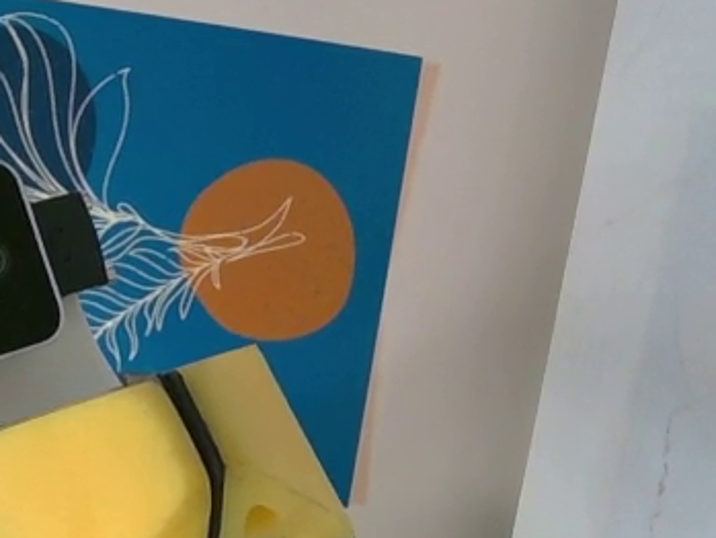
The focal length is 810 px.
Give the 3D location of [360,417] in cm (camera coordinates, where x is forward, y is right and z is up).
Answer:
(73.5, 0.1, -13.6)

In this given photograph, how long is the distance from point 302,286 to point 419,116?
0.18 meters

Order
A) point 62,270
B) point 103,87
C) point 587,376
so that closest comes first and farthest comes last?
point 62,270, point 587,376, point 103,87

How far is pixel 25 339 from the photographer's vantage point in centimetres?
16.5

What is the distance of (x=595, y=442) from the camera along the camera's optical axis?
1.878 feet

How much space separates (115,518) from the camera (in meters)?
0.09

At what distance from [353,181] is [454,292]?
134 mm

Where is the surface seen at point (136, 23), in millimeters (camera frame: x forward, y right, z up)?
(702, -193, 212)

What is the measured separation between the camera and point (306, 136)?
0.72 metres

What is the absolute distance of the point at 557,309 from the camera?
2.229 feet

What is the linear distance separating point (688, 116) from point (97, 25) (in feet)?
1.55

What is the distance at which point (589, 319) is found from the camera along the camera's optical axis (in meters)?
0.62

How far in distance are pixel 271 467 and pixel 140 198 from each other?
2.101 ft

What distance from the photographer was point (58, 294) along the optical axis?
171 mm

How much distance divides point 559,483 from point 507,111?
0.33 meters

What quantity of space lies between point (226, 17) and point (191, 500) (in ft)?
2.23

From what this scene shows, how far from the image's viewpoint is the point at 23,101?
689 mm

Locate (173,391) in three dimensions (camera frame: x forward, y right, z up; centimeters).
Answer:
(9.3, -2.2, -1.4)

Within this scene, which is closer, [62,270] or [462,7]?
[62,270]

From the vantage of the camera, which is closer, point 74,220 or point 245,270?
point 74,220

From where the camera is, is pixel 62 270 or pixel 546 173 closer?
pixel 62 270

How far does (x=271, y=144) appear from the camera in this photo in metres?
0.72

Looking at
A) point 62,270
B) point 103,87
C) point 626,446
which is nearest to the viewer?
point 62,270
